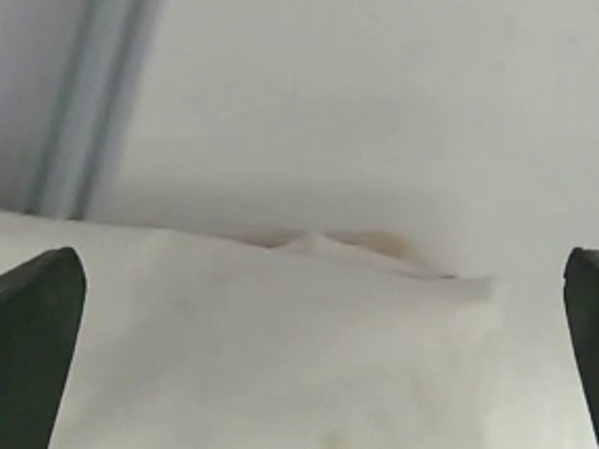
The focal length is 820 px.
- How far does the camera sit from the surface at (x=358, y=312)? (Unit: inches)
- About 14.6 inches
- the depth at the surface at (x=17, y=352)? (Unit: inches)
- About 4.8 inches
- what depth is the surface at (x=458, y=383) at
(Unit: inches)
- About 15.4 inches
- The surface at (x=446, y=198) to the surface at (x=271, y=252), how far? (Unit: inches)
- About 4.0 inches
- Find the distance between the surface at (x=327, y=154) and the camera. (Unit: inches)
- About 17.2 inches
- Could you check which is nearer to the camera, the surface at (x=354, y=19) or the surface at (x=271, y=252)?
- The surface at (x=271, y=252)
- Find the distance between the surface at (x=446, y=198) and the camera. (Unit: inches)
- About 16.8 inches
